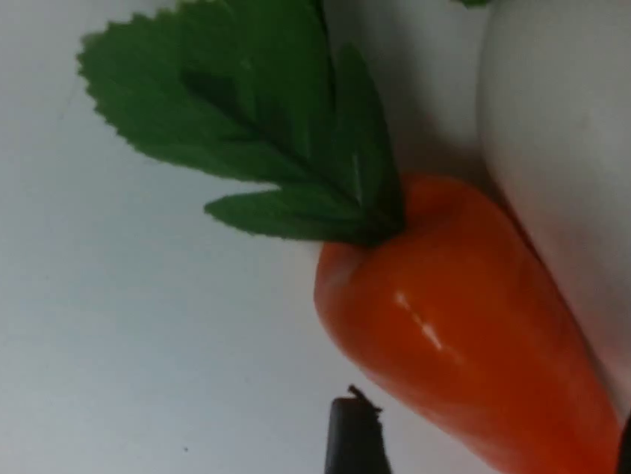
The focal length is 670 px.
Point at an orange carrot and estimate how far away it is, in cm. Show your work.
Location: (452, 328)
Opposite edges: (437, 426), (571, 314)
Size in the image = sqrt((571 - 437)^2 + (426 - 314)^2) = 175 px
Actual size ≈ 3.5 cm
Depth = focal length * actual size / size in the image = 670 * 3.5 / 175 = 13.4 cm
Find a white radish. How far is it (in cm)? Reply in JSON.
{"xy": [594, 187], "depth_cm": 12.0}
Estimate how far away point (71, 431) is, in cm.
16.6
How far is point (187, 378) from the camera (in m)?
0.167
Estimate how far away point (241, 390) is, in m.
0.171
